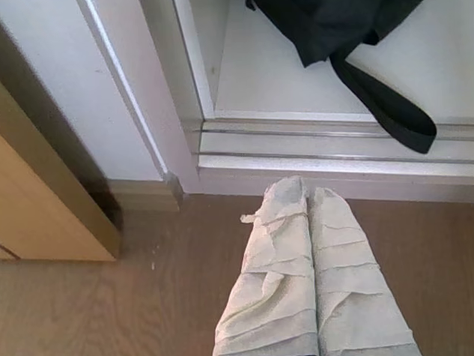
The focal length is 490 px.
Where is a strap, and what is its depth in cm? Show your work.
Position in the image: (403, 118)
Edges: (332, 54), (431, 145)
Apparent size = √((431 − 332)² + (145 − 54)²) = 134 px
Physical size ≈ 21.1 cm
Depth = focal length × physical size / apparent size = 490 × 21.1 / 134 = 77.2 cm
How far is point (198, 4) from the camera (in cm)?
63.3
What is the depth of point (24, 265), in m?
0.752
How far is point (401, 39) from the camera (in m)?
0.801
